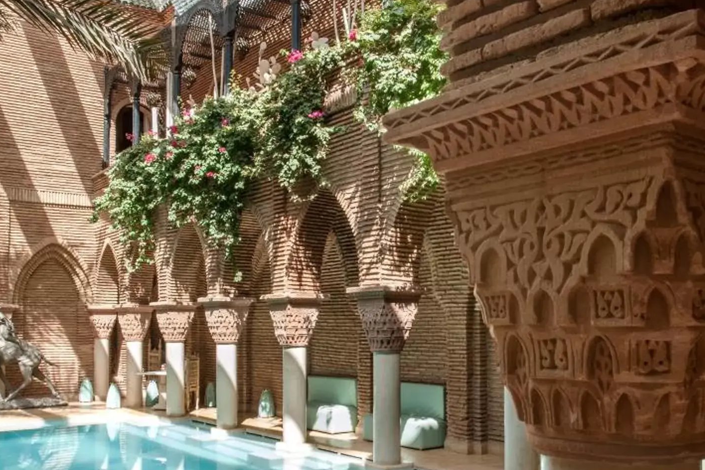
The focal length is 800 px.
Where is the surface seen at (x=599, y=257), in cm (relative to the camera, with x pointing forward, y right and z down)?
(190, 59, 6)

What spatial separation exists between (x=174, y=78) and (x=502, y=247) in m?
14.7

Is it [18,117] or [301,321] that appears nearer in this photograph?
[301,321]

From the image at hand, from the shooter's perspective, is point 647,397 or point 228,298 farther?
point 228,298

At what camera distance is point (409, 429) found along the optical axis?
11.9m

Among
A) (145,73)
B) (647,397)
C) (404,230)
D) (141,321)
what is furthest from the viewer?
(141,321)

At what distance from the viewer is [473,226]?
2206mm

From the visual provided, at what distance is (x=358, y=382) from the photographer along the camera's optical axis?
45.1ft

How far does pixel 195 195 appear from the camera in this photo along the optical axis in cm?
1275

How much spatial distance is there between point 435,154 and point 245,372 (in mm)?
15043

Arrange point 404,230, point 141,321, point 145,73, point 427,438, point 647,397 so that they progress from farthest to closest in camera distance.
1. point 141,321
2. point 427,438
3. point 404,230
4. point 145,73
5. point 647,397

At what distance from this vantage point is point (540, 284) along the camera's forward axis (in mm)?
1984

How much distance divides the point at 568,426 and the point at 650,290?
15.6 inches

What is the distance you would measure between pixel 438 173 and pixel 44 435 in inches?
549

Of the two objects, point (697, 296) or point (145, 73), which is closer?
point (697, 296)

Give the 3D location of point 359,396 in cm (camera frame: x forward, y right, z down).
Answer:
(1356, 13, 280)

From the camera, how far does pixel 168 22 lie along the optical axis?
63.2 ft

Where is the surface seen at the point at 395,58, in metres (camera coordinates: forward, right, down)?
(8.58, 0.45, -1.82)

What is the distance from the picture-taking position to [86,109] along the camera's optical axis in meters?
19.4

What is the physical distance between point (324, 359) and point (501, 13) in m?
13.5

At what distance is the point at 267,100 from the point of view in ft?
37.7

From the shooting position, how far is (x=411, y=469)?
10.2 metres

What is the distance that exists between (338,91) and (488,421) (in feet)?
16.9
